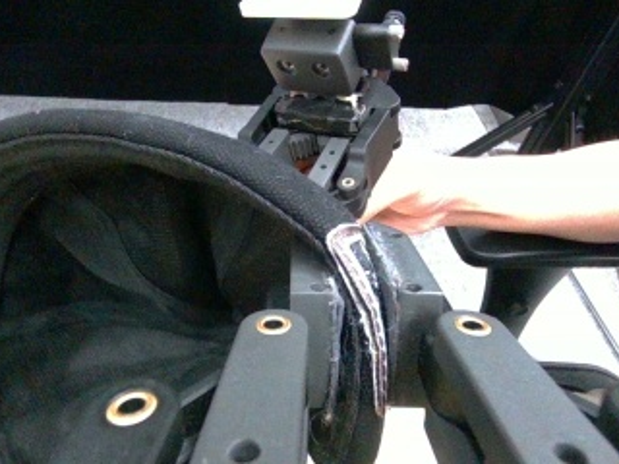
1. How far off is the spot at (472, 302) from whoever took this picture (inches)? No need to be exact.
45 in
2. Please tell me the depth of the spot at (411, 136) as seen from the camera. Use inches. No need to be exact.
64 in
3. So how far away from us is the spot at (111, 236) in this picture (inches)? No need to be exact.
7 in
